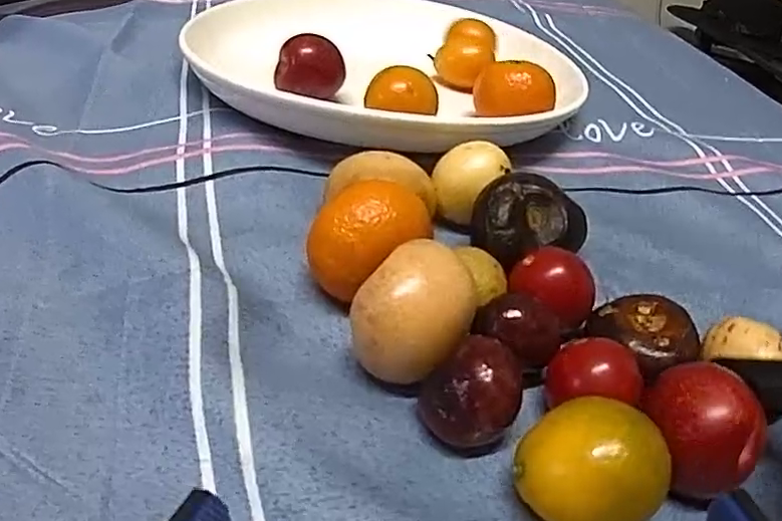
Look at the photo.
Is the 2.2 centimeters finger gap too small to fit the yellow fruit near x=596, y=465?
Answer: yes
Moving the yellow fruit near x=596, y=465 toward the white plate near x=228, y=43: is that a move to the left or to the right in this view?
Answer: left
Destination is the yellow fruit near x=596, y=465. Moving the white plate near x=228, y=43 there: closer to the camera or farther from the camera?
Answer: closer
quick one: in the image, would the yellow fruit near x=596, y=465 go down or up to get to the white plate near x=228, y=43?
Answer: up
